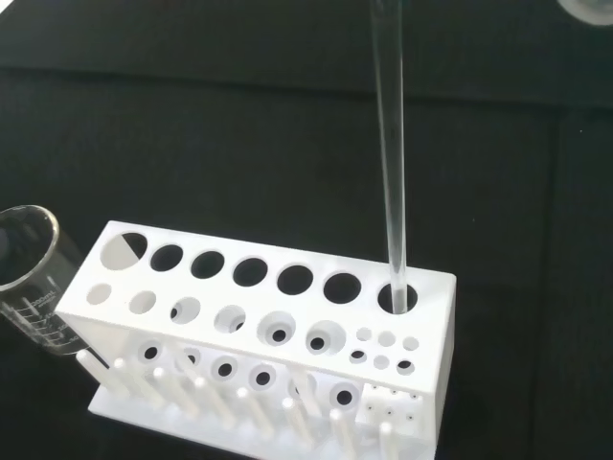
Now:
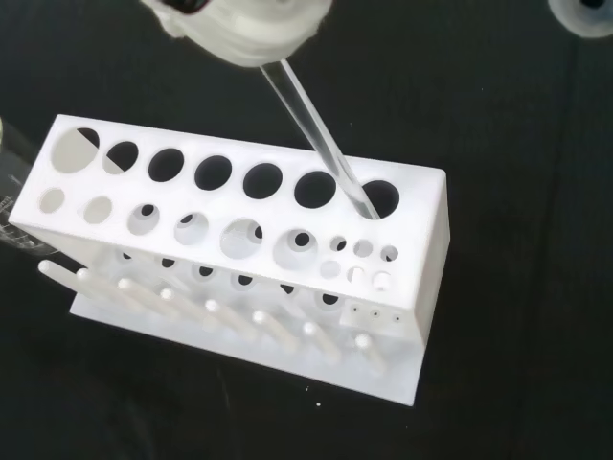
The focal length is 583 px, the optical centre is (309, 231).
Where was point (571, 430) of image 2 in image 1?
out of view
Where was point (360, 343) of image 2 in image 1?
[384, 428]
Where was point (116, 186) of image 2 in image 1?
[161, 281]
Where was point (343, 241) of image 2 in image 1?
[368, 333]
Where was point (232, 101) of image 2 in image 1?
[253, 222]
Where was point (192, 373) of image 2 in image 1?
out of view
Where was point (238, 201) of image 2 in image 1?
[273, 296]
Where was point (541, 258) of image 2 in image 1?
[537, 366]
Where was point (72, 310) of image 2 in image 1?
[90, 408]
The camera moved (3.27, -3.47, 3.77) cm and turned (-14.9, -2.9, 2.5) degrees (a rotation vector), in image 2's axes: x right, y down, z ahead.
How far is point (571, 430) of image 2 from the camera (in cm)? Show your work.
In image 1: out of view, so can't triangulate
Estimated depth ≈ 30.7 cm
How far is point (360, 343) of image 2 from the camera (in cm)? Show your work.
In image 1: (384, 428)
Lens distortion: small
Corrected for the turn = (384, 428) rotated by (14.9, 2.9, -2.5) degrees = (415, 266)
Shift in y = 266 - 343 = -77 px
Pixels from centre = 266 - 231 = 35 px
Depth = (focal length × move down - pixels from centre × move ahead) / shift = (583 × (-3.47) - 35 × 3.77) / (-77) = (-2023.01 - 131.95) / (-77) = -2154.96 / (-77) = 28.0 cm
